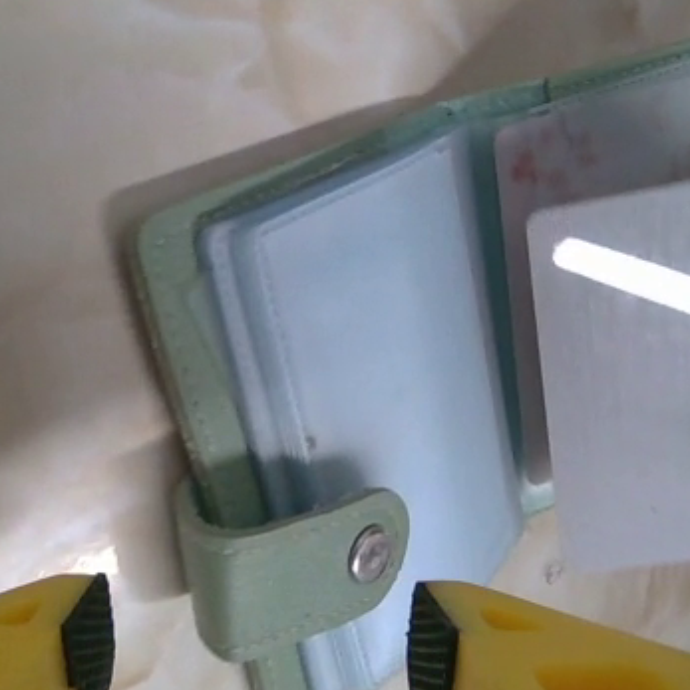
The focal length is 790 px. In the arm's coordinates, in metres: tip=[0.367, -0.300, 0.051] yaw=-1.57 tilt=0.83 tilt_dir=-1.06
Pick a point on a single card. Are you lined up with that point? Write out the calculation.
Single card: at (647, 384)
Where the gripper would land, going straight down: (108, 543)
Error right in the picture: about 0.098 m
Error up in the picture: about 0.019 m
Picture right, in the arm's axes = (cos(yaw), sin(yaw)) = (cos(-1.57), sin(-1.57)) = (0.001, -1.000)
Picture up, in the arm's axes = (-sin(yaw), cos(yaw)) = (1.000, 0.001)
Move = error right * picture right + error up * picture up = 0.098 * (0.001, -1.000) + 0.019 * (1.000, 0.001) = (0.019, -0.098) m
New position = tip + move = (0.367, -0.300) + (0.019, -0.098) = (0.386, -0.398) m
Length of the move = sqrt(0.019^2 + (-0.098)^2) = 0.100 m
Lined up (within 0.02 m)? 0.100 >= 0.02, so no
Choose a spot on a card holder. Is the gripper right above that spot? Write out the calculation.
Card holder: at (358, 424)
Where the gripper would land, going straight down: (108, 543)
Error right in the picture: about 0.042 m
Error up in the picture: about 0.014 m
Picture right, in the arm's axes = (cos(yaw), sin(yaw)) = (cos(-1.57), sin(-1.57)) = (0.001, -1.000)
Picture up, in the arm's axes = (-sin(yaw), cos(yaw)) = (1.000, 0.001)
Move = error right * picture right + error up * picture up = 0.042 * (0.001, -1.000) + 0.014 * (1.000, 0.001) = (0.014, -0.042) m
New position = tip + move = (0.367, -0.300) + (0.014, -0.042) = (0.381, -0.342) m
Length of the move = sqrt(0.014^2 + (-0.042)^2) = 0.044 m
Lined up (within 0.02 m)? 0.044 >= 0.02, so no
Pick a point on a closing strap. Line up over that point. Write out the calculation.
Closing strap: at (299, 567)
Where the gripper would land, going straight down: (108, 543)
Error right in the picture: about 0.023 m
Error up in the picture: about -0.005 m
Picture right, in the arm's axes = (cos(yaw), sin(yaw)) = (cos(-1.57), sin(-1.57)) = (0.001, -1.000)
Picture up, in the arm's axes = (-sin(yaw), cos(yaw)) = (1.000, 0.001)
Move = error right * picture right + error up * picture up = 0.023 * (0.001, -1.000) + (-0.005) * (1.000, 0.001) = (-0.005, -0.023) m
New position = tip + move = (0.367, -0.300) + (-0.005, -0.023) = (0.362, -0.323) m
Length of the move = sqrt((-0.005)^2 + (-0.023)^2) = 0.024 m
Lined up to begin with (within 0.02 m)? 0.024 >= 0.02, so no
